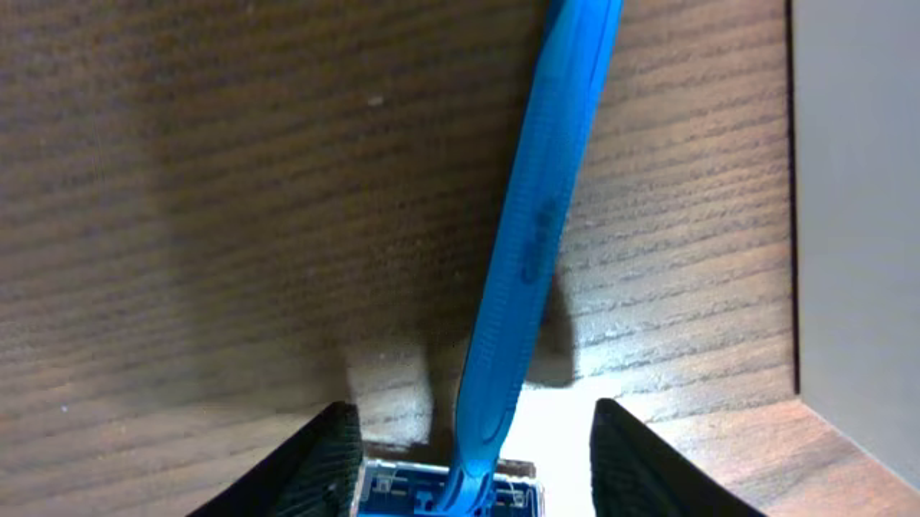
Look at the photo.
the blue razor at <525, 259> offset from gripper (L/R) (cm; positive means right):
+1.1
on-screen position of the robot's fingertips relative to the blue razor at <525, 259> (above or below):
below
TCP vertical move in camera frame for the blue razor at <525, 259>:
up
